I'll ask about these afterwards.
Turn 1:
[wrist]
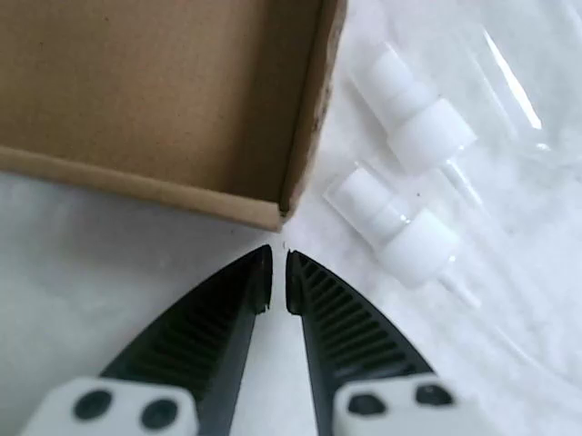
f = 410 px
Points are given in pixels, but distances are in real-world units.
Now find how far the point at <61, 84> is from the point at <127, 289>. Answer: 8.3 cm.
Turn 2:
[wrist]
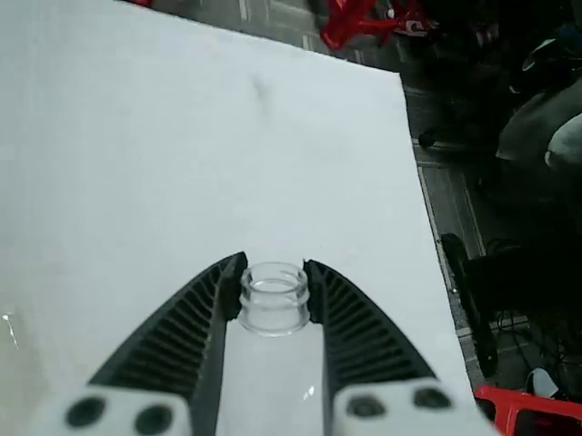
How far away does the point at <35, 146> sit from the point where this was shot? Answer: 29.6 cm.
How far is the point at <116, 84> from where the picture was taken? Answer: 33.7 cm.
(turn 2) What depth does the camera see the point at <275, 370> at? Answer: 32.9 cm.
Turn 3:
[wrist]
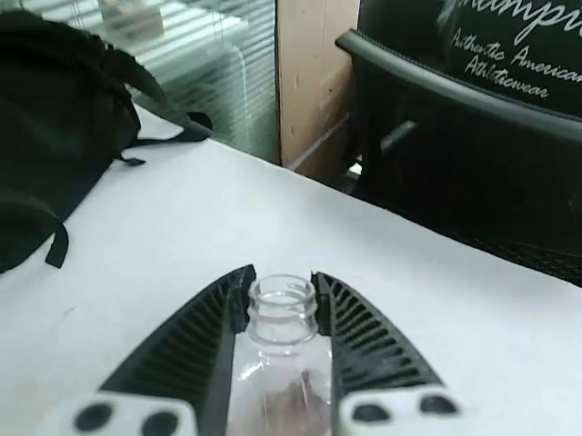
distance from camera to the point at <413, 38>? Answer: 182.3 cm.
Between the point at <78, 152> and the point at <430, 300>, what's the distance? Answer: 52.4 cm.
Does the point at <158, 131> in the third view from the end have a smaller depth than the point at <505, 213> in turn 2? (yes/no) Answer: Yes.
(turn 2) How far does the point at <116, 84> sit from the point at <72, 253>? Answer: 14.4 cm.
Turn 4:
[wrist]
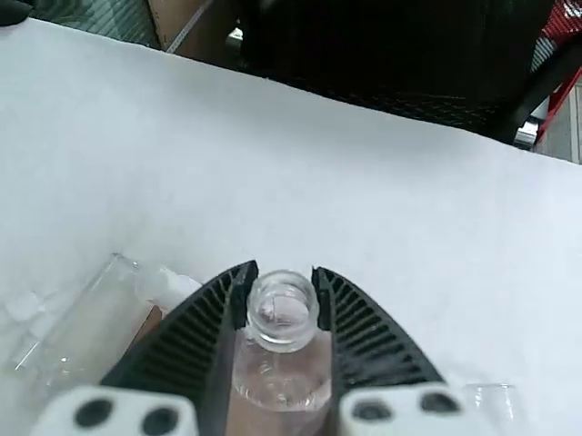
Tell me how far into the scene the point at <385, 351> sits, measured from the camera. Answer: 9.5 cm.
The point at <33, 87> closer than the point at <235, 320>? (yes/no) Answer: No.
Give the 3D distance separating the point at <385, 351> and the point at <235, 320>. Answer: 4.5 cm.
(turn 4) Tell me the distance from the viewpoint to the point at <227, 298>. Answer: 11.7 cm.
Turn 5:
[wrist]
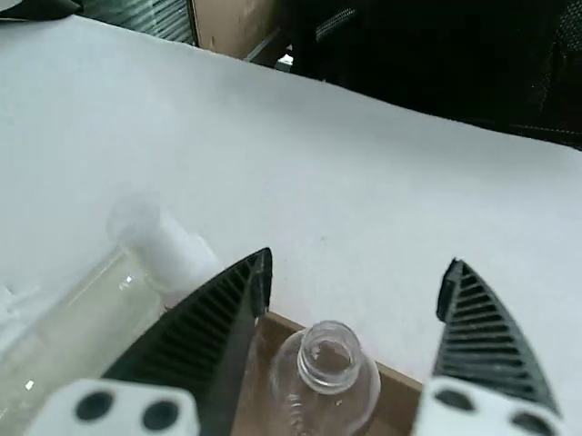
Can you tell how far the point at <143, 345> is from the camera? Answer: 8.8 cm.
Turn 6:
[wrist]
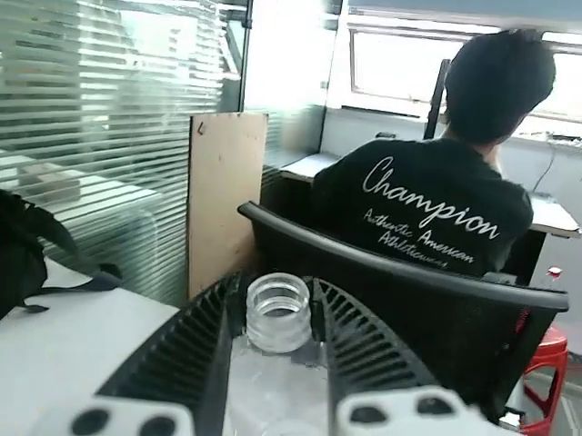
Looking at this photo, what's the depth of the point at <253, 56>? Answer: 140.7 cm.
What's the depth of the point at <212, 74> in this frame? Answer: 122.3 cm.
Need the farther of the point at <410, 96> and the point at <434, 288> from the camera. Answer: The point at <410, 96>.
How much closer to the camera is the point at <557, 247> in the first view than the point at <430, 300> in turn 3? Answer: 29.8 cm.
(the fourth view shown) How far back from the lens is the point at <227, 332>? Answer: 10.8 cm.
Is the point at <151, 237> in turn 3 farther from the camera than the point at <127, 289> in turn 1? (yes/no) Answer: Yes.
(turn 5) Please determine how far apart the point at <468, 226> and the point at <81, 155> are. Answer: 33.8 cm.
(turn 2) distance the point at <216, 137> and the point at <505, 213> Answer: 161.5 cm.
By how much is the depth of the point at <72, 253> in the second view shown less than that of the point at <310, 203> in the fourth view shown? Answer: 11.3 cm.
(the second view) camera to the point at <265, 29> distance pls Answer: 141.2 cm.
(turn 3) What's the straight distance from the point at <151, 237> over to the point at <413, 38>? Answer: 167.8 cm.
